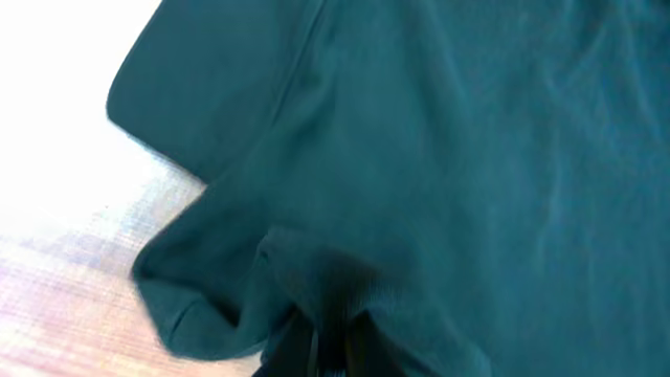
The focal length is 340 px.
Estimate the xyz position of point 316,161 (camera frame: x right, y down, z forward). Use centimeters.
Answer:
(-1.0, -1.4, 16.9)

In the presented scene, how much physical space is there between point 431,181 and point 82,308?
0.178 m

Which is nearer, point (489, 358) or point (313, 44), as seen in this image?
point (313, 44)

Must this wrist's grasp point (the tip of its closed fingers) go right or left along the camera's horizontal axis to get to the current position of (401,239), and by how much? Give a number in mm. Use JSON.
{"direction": "right", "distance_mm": 36}

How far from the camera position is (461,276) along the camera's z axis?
0.642 ft

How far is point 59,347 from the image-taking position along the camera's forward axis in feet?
0.476

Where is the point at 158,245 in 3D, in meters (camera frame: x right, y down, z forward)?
(-0.081, 0.026, 0.153)

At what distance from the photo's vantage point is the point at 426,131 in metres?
0.185

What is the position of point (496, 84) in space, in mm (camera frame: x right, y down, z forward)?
(95, -62, 199)

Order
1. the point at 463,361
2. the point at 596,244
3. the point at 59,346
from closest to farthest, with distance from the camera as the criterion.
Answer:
the point at 59,346
the point at 463,361
the point at 596,244

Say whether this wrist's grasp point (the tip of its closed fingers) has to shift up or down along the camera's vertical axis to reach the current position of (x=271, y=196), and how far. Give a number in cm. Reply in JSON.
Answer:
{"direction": "up", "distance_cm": 3.0}

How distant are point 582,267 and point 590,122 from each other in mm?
98

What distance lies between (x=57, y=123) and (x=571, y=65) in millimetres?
286

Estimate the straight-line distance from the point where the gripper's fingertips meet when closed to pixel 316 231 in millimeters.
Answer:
76

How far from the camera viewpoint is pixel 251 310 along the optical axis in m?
0.157

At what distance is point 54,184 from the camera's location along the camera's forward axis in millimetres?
144

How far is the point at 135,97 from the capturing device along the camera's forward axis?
149 millimetres

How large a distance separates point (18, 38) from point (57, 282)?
0.340ft

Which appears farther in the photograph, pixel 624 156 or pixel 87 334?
pixel 624 156

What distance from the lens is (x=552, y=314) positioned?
21.9 cm

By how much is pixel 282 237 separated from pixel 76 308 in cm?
9.4

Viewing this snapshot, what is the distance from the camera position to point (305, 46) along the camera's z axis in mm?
164

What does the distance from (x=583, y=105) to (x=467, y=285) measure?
143 mm

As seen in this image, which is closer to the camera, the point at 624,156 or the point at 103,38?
the point at 103,38

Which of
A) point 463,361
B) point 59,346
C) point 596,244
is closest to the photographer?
point 59,346

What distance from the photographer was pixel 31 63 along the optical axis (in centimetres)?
14.1

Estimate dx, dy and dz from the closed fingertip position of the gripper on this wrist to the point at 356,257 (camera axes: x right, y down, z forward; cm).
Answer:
(1.2, 0.2, 8.2)
